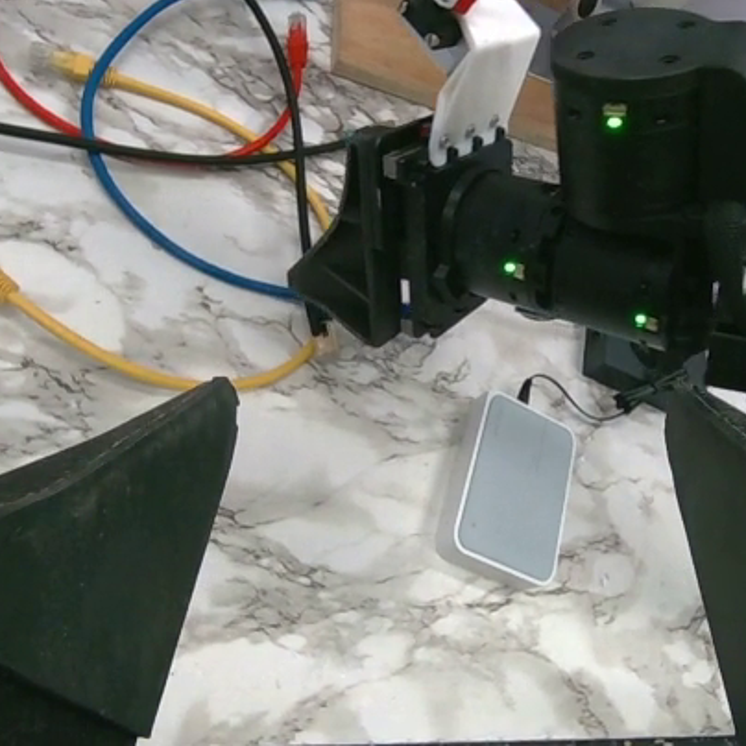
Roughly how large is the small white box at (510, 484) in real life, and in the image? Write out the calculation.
Physical span ≈ 10.5 cm
Edges: (491, 577), (528, 405)
Span in the image = √((528 - 491)² + (577 - 405)²) = 176 px
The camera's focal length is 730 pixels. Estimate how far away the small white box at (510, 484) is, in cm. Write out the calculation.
Distance from the camera = focal length × physical span / span in the image = 730 × 10.5 / 176 = 43.6 cm
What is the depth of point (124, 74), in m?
0.432
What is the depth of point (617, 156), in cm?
23.5
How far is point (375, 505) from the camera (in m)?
0.400
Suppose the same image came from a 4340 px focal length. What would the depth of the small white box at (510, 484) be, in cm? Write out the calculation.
Distance from the camera = focal length × physical span / span in the image = 4340 × 10.5 / 176 = 258.9 cm
